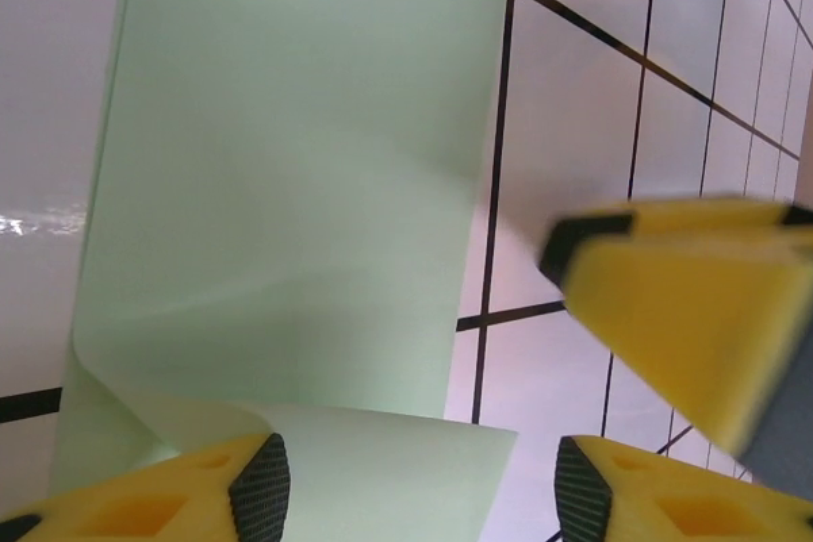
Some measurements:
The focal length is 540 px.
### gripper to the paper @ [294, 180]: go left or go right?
left

